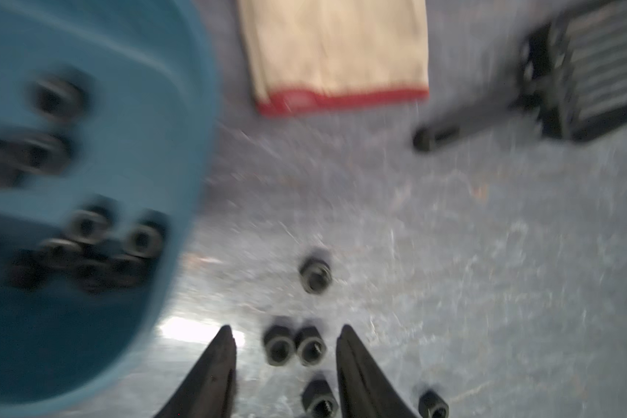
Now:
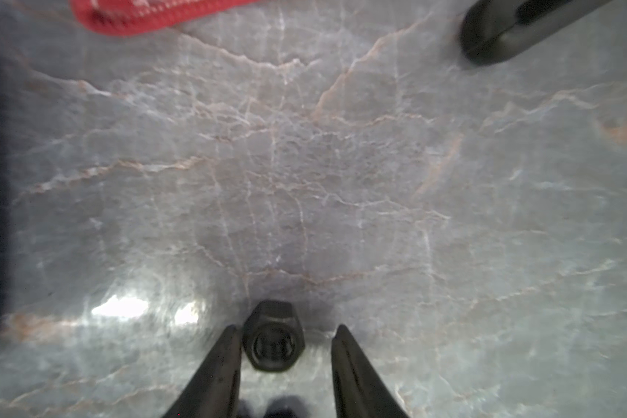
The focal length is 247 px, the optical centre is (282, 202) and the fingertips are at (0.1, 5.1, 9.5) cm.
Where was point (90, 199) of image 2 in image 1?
[231, 191]
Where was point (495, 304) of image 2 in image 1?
[422, 274]
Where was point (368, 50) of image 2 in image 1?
[372, 138]
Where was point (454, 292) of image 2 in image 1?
[403, 265]
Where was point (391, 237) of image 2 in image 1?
[375, 230]
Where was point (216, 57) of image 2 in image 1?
[307, 131]
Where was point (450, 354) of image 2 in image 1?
[400, 300]
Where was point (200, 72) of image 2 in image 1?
[297, 136]
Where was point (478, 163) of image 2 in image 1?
[418, 199]
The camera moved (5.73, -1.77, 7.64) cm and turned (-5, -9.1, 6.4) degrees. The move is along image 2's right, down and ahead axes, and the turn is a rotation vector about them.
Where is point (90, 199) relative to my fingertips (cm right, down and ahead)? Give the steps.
Same point in image 1: (231, 191)
Lens distortion: small
Without the rotation = (231, 191) rotated by (5, 9.1, -6.4) degrees = (269, 173)
Shift in x = 269 - 90 = 179 px
Pixels from centre = 269 - 282 = -13 px
Depth = (focal length * move right - pixels from centre * move ahead) / shift = (247 * 5.73 - (-13) * 7.64) / 179 = (1415.31 - (-99.32)) / 179 = 1514.63 / 179 = 8.5 cm
Right of the camera = (x - centre x) * depth / focal length = (90 - 282) * 8.5 / 247 = -6.6 cm
Down from the camera = (y - centre y) * depth / focal length = (199 - 202) * 8.5 / 247 = -0.1 cm
From the fingertips = (right, down, depth) - fingertips = (-6.6, -0.1, 8.5) - (0.1, 5.1, 9.5) = (-6.7, -5.2, -1.0) cm
Between the fingers? no
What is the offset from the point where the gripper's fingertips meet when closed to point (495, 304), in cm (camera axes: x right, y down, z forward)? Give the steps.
Same point in image 1: (422, 274)
Lens distortion: small
Without the rotation = (422, 274) rotated by (5, 9.1, -6.4) degrees = (483, 238)
Shift in y = 238 - 304 = -66 px
Pixels from centre = 238 - 202 = 36 px
Depth = (focal length * move down - pixels from centre * move ahead) / shift = (247 * (-1.77) - 36 * 7.64) / (-66) = (-437.19 - 275.04) / (-66) = -712.23 / (-66) = 10.8 cm
Right of the camera ~ 9.3 cm
Down from the camera ~ 4.2 cm
From the fingertips = (right, down, depth) - fingertips = (9.3, 4.2, 10.8) - (0.1, 5.1, 9.5) = (9.2, -0.9, 1.3) cm
Between the fingers? no
